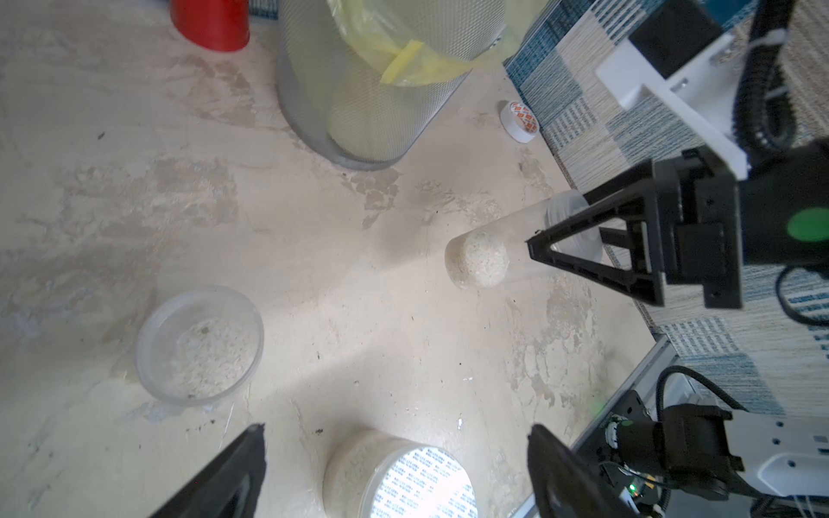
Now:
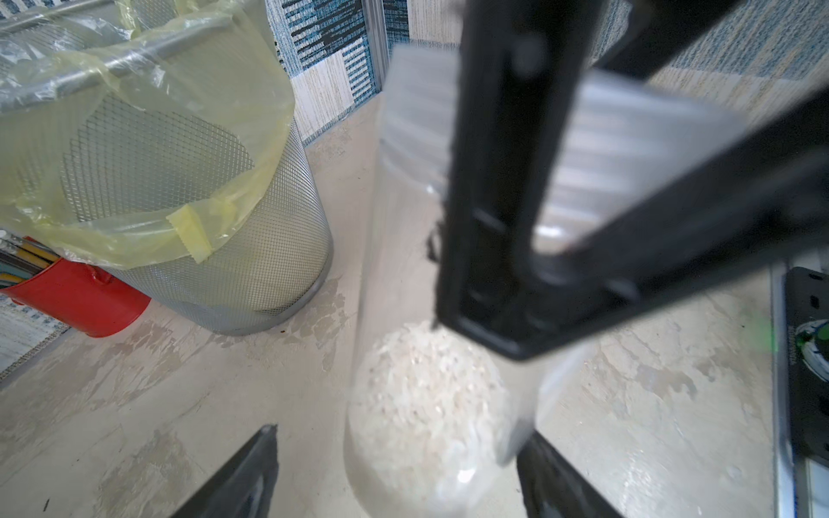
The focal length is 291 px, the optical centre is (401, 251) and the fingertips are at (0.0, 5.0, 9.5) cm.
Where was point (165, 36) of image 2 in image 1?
out of view
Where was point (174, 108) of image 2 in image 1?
out of view
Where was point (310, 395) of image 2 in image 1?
[345, 233]
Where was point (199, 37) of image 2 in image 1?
out of view
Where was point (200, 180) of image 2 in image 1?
[438, 36]
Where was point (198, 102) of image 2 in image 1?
out of view
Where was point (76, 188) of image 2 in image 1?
out of view
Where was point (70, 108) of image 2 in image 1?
out of view
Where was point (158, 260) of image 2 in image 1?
[367, 59]
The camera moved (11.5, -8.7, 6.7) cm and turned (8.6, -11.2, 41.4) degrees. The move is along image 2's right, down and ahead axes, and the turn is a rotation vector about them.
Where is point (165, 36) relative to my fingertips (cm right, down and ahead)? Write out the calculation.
In image 1: out of view, so can't triangulate
Depth ≈ 15.9 cm
Right of the camera ≈ -12.9 cm
Down from the camera ≈ -11.0 cm
Offset = (right, down, depth) - fingertips = (-12.9, -11.0, 15.9) - (0.0, 5.0, 9.5) = (-12.9, -16.0, 6.4) cm
Would the fingertips close on that exact spot? no
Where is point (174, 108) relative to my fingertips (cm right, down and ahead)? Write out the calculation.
In image 1: out of view, so can't triangulate
Depth ≈ 17.0 cm
Right of the camera ≈ -13.3 cm
Down from the camera ≈ -7.8 cm
Offset = (right, down, depth) - fingertips = (-13.3, -7.8, 17.0) - (0.0, 5.0, 9.5) = (-13.3, -12.8, 7.5) cm
Would the fingertips close on that exact spot? no
